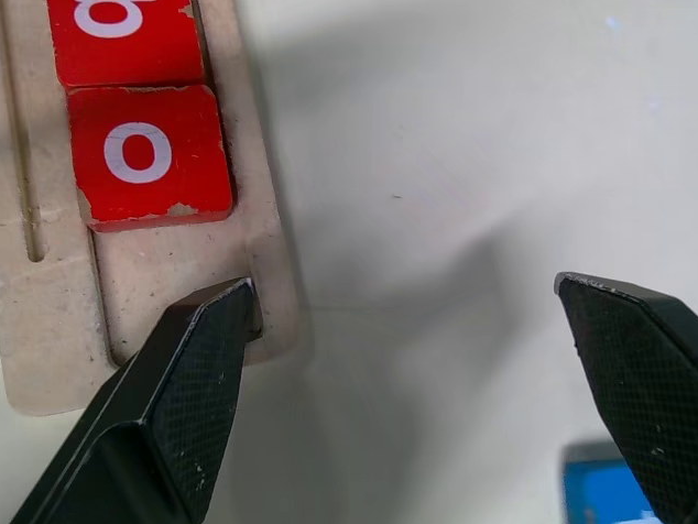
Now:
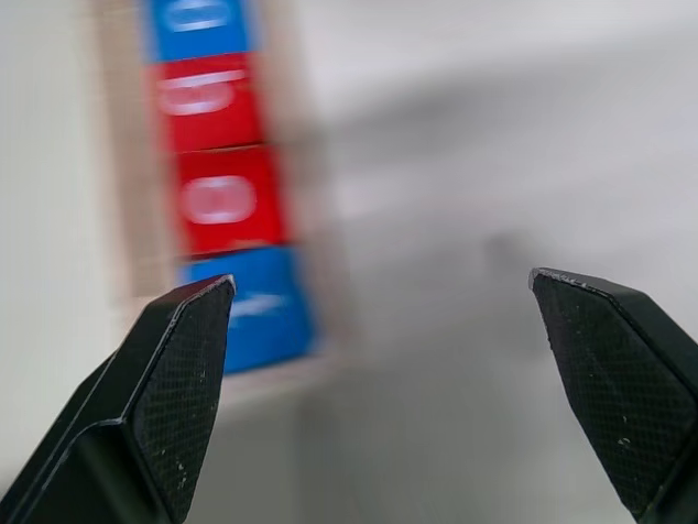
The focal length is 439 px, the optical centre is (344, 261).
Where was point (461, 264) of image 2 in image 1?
[380, 188]
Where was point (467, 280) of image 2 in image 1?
[388, 203]
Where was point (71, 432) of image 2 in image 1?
on the gripper
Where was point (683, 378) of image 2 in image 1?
on the gripper
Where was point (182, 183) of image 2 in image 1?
moved
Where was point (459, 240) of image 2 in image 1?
[372, 164]
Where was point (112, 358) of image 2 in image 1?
on the gripper
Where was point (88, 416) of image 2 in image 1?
on the gripper
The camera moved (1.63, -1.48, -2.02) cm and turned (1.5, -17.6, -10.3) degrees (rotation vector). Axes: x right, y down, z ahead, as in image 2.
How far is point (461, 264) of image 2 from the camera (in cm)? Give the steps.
Match in image 1: (380, 188)
Lens distortion: small
Corrected for the turn = (380, 188) rotated by (-1.5, 17.6, 10.3) degrees = (536, 215)
Disparity in x = 536 - 461 = 75 px
Pixels from centre = 536 - 344 = 192 px
Depth = (focal length * move right - pixels from centre * move ahead) / disparity = (439 * 1.63 - 192 * (-2.02)) / 75 = (715.57 - (-387.84)) / 75 = 1103.41 / 75 = 14.7 cm
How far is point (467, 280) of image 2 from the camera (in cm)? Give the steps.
Match in image 1: (388, 203)
Lens distortion: small
Corrected for the turn = (388, 203) rotated by (-1.5, 17.6, 10.3) degrees = (542, 233)
Disparity in x = 542 - 467 = 75 px
Pixels from centre = 542 - 344 = 198 px
Depth = (focal length * move right - pixels from centre * move ahead) / disparity = (439 * 1.63 - 198 * (-2.02)) / 75 = (715.57 - (-399.96)) / 75 = 1115.53 / 75 = 14.9 cm
